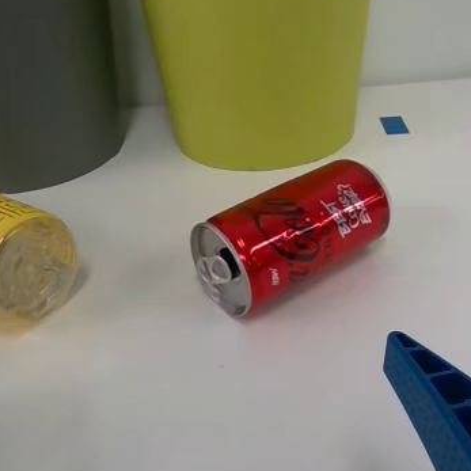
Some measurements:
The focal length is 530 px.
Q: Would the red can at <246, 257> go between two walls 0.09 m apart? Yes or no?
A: yes
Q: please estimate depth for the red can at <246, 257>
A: I'd estimate 25.3 cm.
